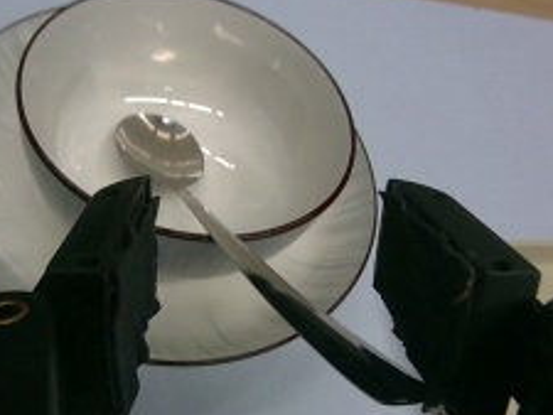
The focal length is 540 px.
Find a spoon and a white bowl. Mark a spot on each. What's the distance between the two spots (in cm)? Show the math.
Spoon: pixel (158, 148), depth ~ 22.2 cm
White bowl: pixel (165, 50), depth ~ 21.4 cm
Gap in the image plane ~ 3.9 cm
Depth gap = 22.2 - 21.4 = 0.8 cm
Distance = sqrt(gap in the image plane**2 + depth gap**2) = sqrt(3.9**2 + 0.8**2) = 4.0 cm
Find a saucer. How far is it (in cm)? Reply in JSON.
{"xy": [6, 209], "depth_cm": 20.5}
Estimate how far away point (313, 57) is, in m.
0.208
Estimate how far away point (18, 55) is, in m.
0.235
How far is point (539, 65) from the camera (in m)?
0.393
